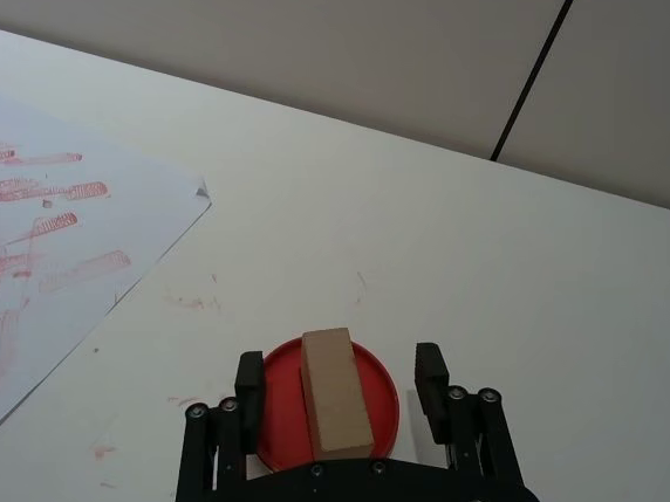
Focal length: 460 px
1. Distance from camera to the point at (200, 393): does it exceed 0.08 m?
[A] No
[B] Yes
B
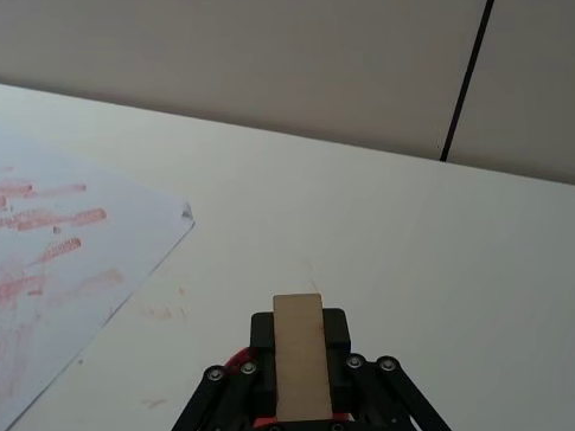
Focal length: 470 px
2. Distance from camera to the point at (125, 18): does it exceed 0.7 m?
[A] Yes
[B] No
B
